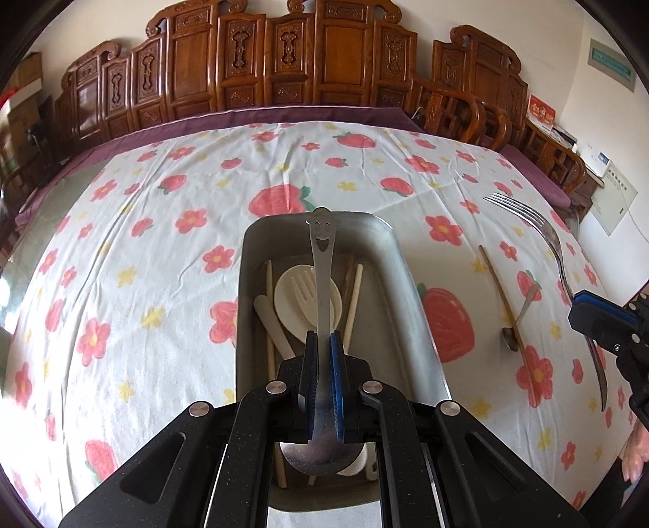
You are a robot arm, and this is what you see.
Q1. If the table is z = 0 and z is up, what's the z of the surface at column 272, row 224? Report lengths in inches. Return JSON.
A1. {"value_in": 1.9}

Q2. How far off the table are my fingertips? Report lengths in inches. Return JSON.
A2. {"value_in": 2.6}

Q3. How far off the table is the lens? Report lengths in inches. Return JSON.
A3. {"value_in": 7.5}

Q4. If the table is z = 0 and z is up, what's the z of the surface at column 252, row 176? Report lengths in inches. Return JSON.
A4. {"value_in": 0.0}

